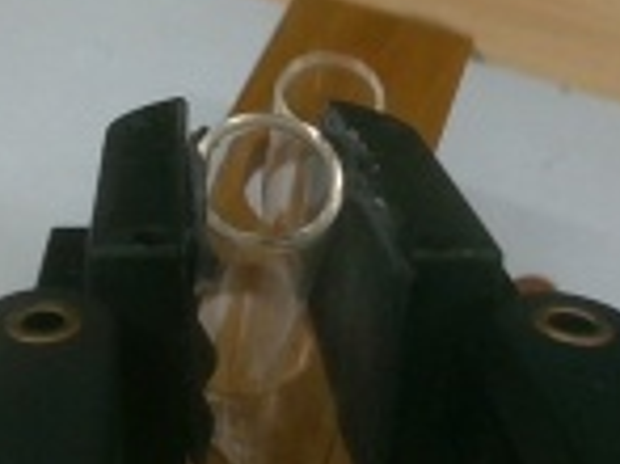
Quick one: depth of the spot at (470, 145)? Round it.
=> Somewhere near 28 cm.
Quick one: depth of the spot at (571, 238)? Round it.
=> Somewhere near 26 cm.
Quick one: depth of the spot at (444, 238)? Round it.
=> Somewhere near 8 cm.
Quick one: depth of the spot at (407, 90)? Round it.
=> Somewhere near 17 cm.
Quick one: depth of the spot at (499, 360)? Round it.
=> Somewhere near 7 cm.
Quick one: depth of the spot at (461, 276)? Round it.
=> Somewhere near 8 cm.
